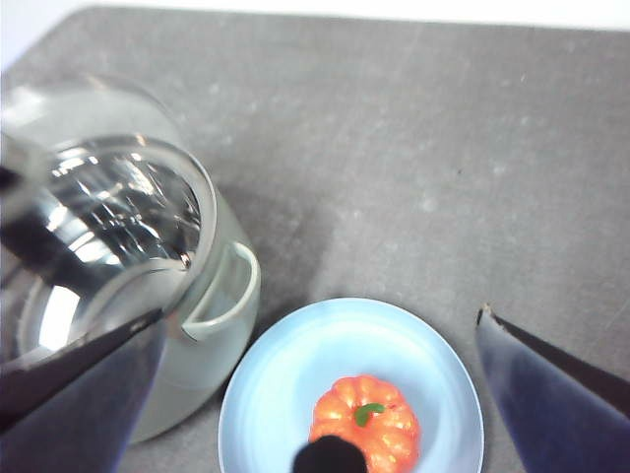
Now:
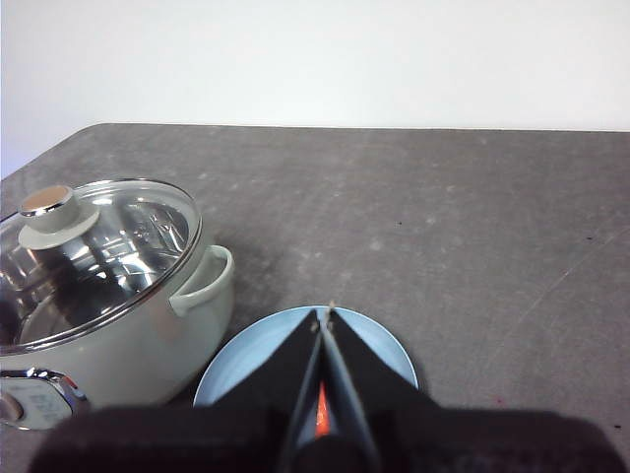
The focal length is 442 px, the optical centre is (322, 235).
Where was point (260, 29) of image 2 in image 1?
out of view
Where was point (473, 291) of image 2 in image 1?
[550, 279]
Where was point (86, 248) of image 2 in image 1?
[80, 221]
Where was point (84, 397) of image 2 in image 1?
hidden
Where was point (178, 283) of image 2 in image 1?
[191, 305]
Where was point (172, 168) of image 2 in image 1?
[177, 77]
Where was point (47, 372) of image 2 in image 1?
hidden
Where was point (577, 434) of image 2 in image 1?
on the gripper
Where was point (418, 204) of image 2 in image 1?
[483, 144]
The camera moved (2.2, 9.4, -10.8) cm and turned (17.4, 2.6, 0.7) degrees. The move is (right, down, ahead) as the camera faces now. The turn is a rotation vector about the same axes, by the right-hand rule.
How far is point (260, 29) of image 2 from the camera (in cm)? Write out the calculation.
Same point in image 1: out of view, so can't triangulate
Depth by eye: about 78.3 cm
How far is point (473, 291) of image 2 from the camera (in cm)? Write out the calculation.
Same point in image 1: (550, 279)
Lens distortion: small
Without the rotation = (550, 279) rotated by (-17.4, -2.6, -0.7) degrees = (543, 418)
Parallax in y = 418 - 291 = 127 px
Pixels from centre = 418 - 235 = 183 px
Depth = (focal length * move down - pixels from centre * move ahead) / parallax = (442 * 9.4 - 183 * (-10.8)) / 127 = (4154.8 - (-1976.4)) / 127 = 6131.2 / 127 = 48.3 cm
